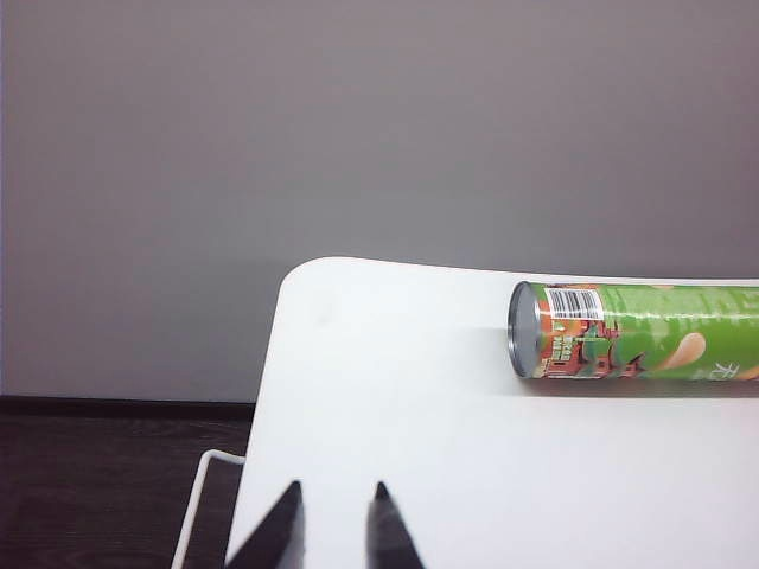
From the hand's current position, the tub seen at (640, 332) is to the right.
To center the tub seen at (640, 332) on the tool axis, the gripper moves 164 millimeters right and 109 millimeters down.
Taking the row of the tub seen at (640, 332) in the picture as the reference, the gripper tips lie below it.
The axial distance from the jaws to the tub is 218 millimeters.
